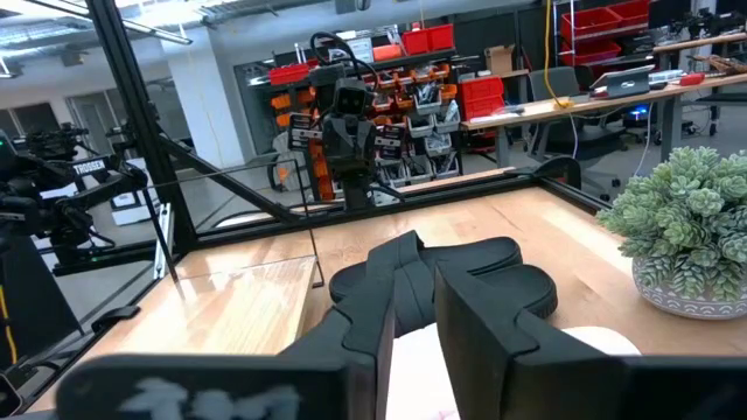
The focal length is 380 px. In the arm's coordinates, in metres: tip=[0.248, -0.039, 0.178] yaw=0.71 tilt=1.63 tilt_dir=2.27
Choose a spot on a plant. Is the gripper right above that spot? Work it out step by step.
Plant: at (678, 214)
Spot straight below the gripper: below the picture
Error right in the picture ~ 0.218 m
Error up in the picture ~ 0.185 m
Picture right, in the arm's axes = (cos(yaw), sin(yaw)) = (cos(0.71), sin(0.71)) = (0.758, 0.652)
Picture up, in the arm's axes = (-sin(yaw), cos(yaw)) = (-0.652, 0.758)
Move = error right * picture right + error up * picture up = 0.218 * (0.758, 0.652) + 0.185 * (-0.652, 0.758) = (0.045, 0.282) m
New position = tip + move = (0.248, -0.039) + (0.045, 0.282) = (0.293, 0.243) m
Distance to move = sqrt(0.045**2 + 0.282**2) = 0.286 m
Lined up (within 0.02 m)? 0.286 >= 0.02, so no
